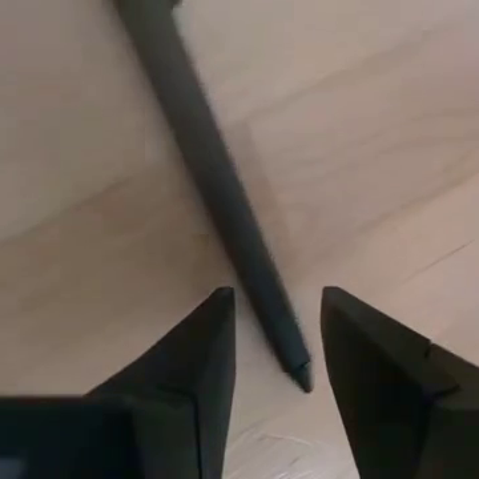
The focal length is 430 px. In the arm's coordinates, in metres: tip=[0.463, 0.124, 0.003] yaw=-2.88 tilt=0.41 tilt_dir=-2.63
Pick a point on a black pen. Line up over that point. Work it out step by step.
Black pen: pixel (218, 180)
Spot straight below the gripper: (259, 301)
Error right in the image ~ -0.012 m
Error up in the image ~ 0.032 m
Image right, in the arm's axes = (cos(yaw), sin(yaw)) = (cos(-2.88), sin(-2.88)) = (-0.966, -0.259)
Image up, in the arm's axes = (-sin(yaw), cos(yaw)) = (0.259, -0.966)
Move = error right * image right + error up * image up = -0.012 * (-0.966, -0.259) + 0.032 * (0.259, -0.966) = (0.020, -0.028) m
New position = tip + move = (0.463, 0.124) + (0.020, -0.028) = (0.483, 0.096) m
Length of the move = sqrt(0.020**2 + (-0.028)**2) = 0.034 m
Lined up to begin with (within 0.02 m)? 0.034 >= 0.02, so no
